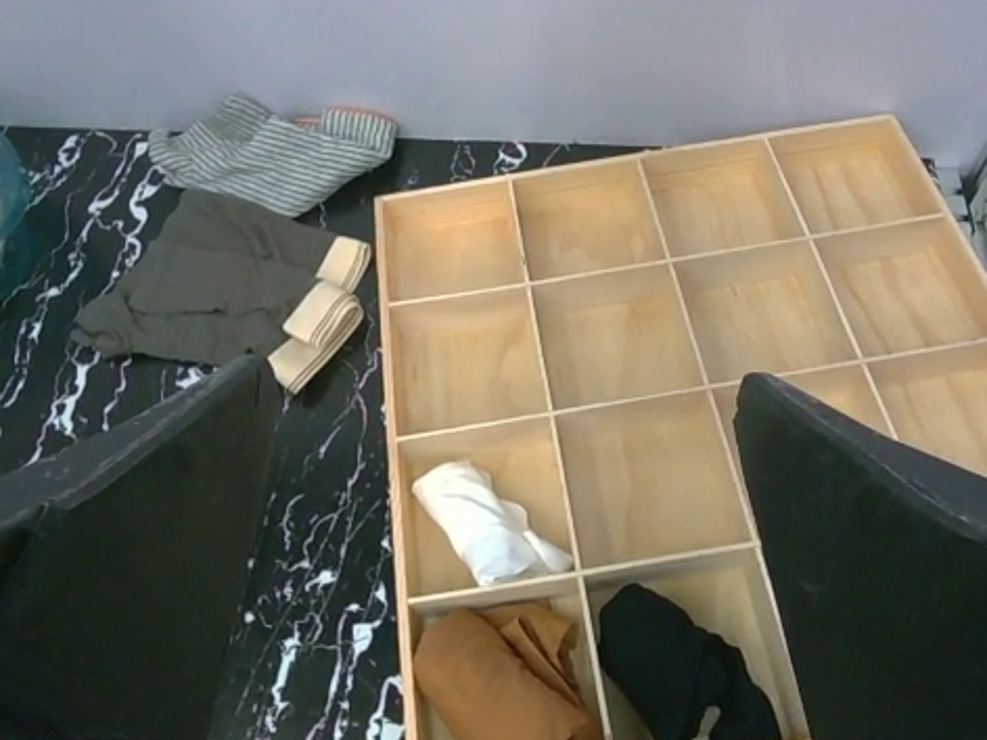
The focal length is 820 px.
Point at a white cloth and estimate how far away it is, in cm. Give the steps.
Pixel: (486, 525)
Opposite edges: (460, 556), (514, 503)
Span in pixels = sqrt((514 - 460)**2 + (556 - 503)**2) = 76 px
Real span ~ 4.9 cm
Distance from the camera = focal length * real span / span in pixels = 820 * 4.9 / 76 = 52.9 cm
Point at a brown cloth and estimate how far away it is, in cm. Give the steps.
Pixel: (494, 676)
Opposite edges: (438, 710), (573, 678)
Span in pixels = sqrt((573 - 438)**2 + (710 - 678)**2) = 139 px
Real span ~ 8.0 cm
Distance from the camera = focal length * real span / span in pixels = 820 * 8.0 / 139 = 47.2 cm
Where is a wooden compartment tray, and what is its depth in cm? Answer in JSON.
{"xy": [578, 314], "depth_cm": 65.5}
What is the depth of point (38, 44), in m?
0.742
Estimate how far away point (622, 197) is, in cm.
71.5
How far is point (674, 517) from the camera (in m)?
0.556
